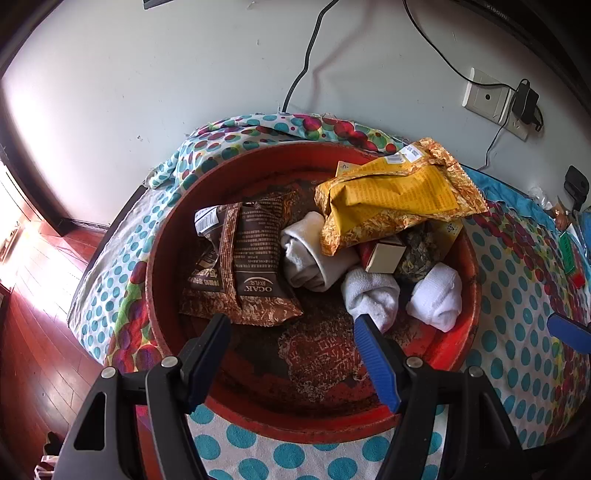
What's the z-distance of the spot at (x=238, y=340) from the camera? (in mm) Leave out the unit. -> 182
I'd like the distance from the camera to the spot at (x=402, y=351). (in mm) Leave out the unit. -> 78
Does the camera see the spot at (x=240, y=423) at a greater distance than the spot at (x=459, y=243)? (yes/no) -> no
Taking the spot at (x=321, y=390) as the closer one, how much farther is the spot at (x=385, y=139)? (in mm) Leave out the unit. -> 144
